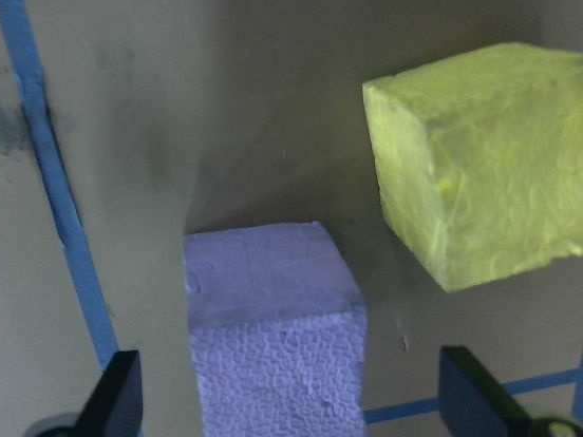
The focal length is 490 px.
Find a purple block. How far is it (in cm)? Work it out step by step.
Pixel: (271, 330)
Edges: (189, 337), (367, 327)
Span in pixels = sqrt((367 - 189)^2 + (337 - 327)^2) = 178 px
Real span: about 5.5 cm
Distance = focal length * real span / span in pixels = 490 * 5.5 / 178 = 15.1 cm
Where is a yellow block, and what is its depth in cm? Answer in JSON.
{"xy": [477, 174], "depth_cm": 14.2}
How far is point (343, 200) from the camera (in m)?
0.207
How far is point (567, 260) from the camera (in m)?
0.232
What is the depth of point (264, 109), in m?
0.189
